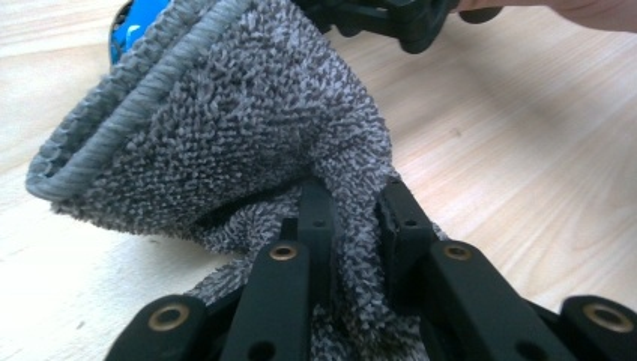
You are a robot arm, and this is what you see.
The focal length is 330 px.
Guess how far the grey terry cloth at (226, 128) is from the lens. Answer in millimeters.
74 millimetres
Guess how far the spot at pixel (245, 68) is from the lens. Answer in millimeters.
72 millimetres
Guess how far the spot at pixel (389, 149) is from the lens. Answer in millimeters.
94 millimetres
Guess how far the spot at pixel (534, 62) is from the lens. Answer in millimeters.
207 millimetres
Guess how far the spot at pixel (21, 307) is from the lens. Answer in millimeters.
101 millimetres
